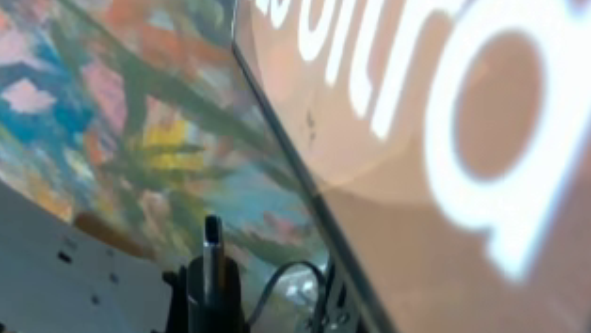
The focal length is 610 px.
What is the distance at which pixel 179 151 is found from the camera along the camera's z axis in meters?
1.23

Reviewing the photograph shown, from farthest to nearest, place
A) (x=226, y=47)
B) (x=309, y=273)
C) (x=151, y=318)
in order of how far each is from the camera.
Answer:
(x=226, y=47)
(x=309, y=273)
(x=151, y=318)

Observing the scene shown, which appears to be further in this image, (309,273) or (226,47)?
(226,47)

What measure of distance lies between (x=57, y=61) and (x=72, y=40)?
8.5cm

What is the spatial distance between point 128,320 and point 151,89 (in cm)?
84.8

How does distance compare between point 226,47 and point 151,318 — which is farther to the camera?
point 226,47

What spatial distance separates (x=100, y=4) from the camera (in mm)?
969

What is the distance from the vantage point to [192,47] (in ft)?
3.25

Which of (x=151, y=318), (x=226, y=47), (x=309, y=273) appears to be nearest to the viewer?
(x=151, y=318)

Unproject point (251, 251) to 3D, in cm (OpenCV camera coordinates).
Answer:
(-10.7, 19.9, 143.6)

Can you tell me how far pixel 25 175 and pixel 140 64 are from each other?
670 millimetres

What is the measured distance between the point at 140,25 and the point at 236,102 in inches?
8.23

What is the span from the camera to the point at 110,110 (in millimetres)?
1186

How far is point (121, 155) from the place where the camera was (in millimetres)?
1305

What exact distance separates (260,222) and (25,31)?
2.026 feet

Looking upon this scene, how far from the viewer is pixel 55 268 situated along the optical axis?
290mm

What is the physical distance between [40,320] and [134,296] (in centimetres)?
5.0

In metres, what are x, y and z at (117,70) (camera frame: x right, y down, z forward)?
(-0.325, -0.176, 1.086)

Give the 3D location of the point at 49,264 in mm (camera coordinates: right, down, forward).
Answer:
(-122, 49, 288)

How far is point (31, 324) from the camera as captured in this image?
0.29m

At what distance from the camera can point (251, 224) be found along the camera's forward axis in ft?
4.40

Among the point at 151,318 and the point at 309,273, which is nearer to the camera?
the point at 151,318

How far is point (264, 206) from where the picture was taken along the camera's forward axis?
1273mm
